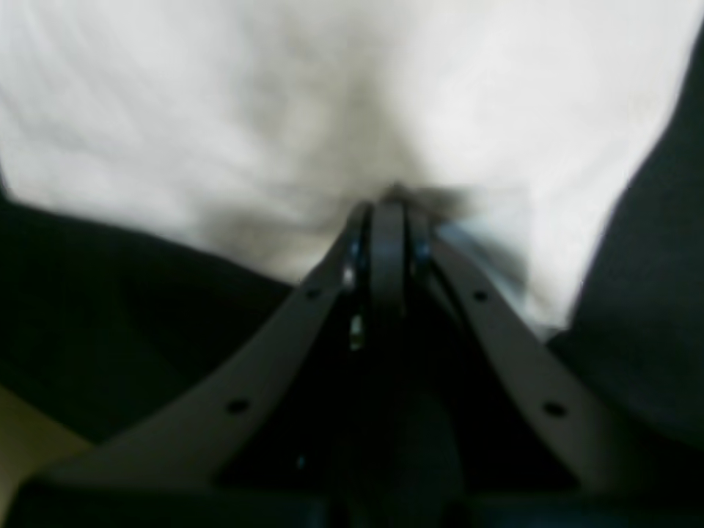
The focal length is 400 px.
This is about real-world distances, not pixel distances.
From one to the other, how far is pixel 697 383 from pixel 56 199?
0.726 feet

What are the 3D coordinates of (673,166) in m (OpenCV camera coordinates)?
(0.074, -0.023, 0.085)

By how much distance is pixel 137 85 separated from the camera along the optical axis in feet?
0.439

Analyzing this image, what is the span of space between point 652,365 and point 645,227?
0.125 feet

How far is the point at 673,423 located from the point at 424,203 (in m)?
0.092

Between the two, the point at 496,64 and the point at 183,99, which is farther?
the point at 183,99

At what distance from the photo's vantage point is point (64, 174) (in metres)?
0.159

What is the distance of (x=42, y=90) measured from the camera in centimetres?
15.0

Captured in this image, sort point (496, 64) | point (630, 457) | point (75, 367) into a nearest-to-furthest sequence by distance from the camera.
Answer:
1. point (630, 457)
2. point (496, 64)
3. point (75, 367)

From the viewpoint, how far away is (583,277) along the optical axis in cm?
9.9

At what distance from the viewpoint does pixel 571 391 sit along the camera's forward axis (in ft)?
0.188

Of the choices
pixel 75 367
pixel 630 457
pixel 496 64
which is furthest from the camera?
pixel 75 367

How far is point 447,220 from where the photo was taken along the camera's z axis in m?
0.109

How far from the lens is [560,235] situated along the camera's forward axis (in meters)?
0.098

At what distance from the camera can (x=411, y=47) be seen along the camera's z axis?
9.8cm

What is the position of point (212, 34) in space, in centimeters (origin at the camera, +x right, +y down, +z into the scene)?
(-3.9, -6.5, 11.8)

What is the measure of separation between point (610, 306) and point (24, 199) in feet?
0.697

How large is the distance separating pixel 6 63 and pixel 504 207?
178 mm

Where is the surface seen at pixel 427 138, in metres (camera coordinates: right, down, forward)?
(0.020, -0.033, 0.104)

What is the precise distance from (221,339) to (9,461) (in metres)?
0.171

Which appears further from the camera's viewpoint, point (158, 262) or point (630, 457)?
point (158, 262)

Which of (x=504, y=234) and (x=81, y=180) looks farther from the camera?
(x=81, y=180)

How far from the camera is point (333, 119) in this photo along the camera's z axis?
11.2 centimetres
